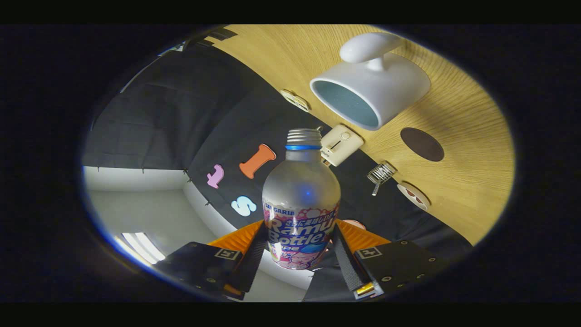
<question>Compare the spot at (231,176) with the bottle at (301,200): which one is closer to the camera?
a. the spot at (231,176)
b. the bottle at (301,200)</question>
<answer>b.</answer>
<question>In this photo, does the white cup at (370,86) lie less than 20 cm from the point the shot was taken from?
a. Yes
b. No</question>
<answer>a.</answer>
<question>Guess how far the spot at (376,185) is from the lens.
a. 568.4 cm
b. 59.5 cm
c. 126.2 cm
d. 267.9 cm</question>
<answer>b.</answer>
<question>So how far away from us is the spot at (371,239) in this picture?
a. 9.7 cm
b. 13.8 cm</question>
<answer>a.</answer>
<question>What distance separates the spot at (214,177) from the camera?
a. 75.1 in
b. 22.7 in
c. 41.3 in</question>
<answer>c.</answer>
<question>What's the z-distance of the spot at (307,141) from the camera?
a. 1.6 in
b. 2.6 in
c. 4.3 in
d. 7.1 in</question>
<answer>c.</answer>
